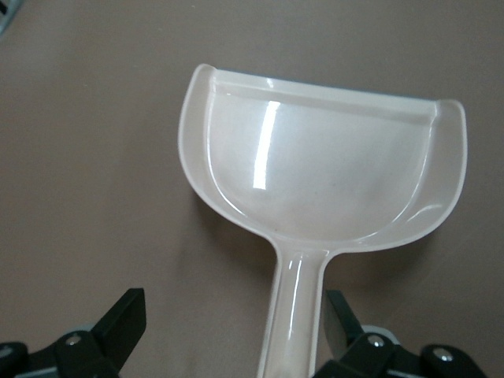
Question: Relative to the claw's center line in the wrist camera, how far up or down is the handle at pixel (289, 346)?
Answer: down: 0.033m

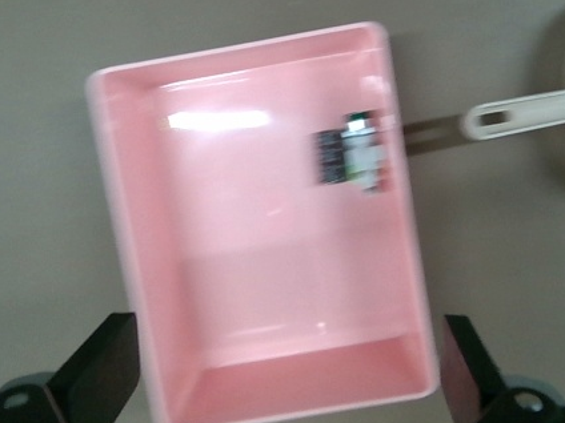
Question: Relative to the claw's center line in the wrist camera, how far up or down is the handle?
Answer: up: 0.062m

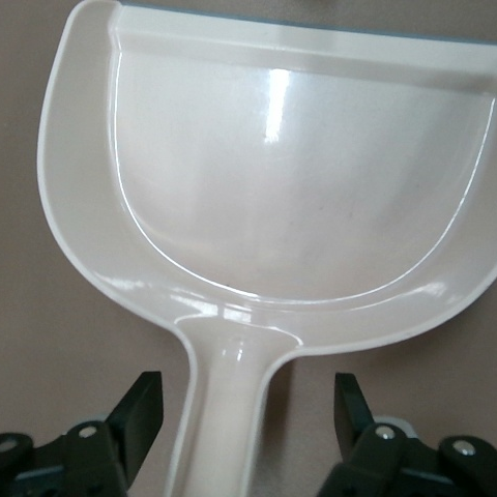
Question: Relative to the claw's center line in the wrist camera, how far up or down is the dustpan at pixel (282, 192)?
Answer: up: 0.089m

